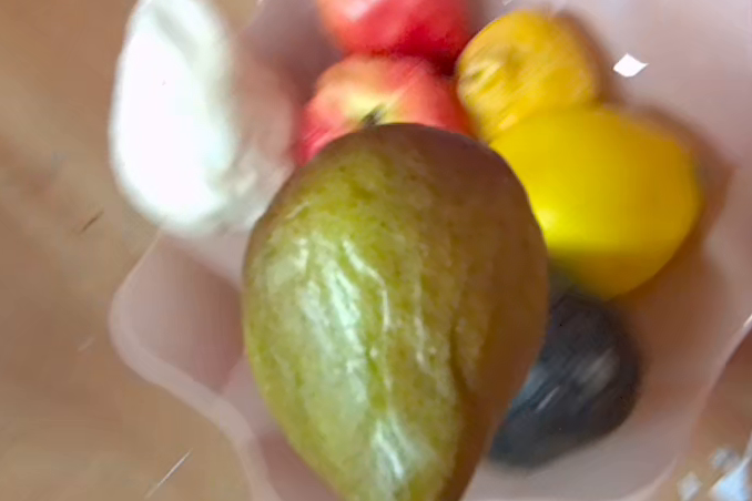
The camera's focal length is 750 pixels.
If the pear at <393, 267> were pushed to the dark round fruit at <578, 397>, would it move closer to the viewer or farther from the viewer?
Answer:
farther
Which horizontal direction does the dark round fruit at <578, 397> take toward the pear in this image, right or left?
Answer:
left
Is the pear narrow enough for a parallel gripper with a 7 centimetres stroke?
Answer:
yes
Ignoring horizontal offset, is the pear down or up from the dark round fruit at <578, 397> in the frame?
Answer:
up
